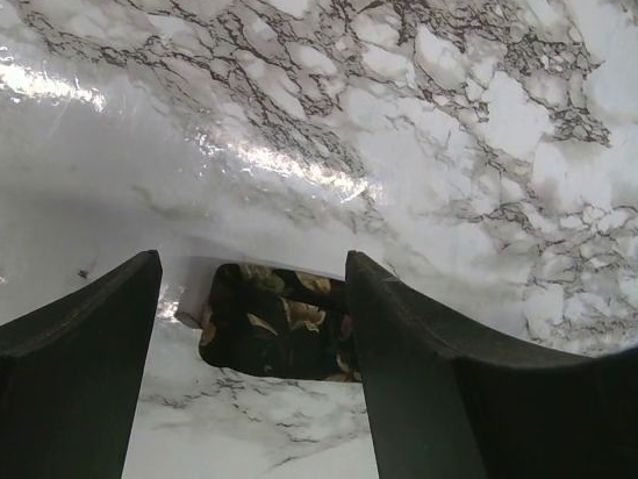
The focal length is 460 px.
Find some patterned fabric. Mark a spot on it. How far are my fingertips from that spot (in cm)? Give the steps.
Where the fingertips would meet: pixel (249, 263), depth ≈ 14.9 cm
Patterned fabric: pixel (274, 322), depth ≈ 21.0 cm
Ahead = object depth − fingertip depth = 21.0 − 14.9 = 6.1 cm
Right of the fingertips ≈ 0.9 cm
Down from the fingertips ≈ 3.5 cm
Total distance = √(ahead² + right² + down²) = √(6.1² + 0.9² + 3.5²) = 7.1 cm
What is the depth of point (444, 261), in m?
0.26
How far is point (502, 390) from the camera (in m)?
0.05
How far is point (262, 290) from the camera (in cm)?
20.6
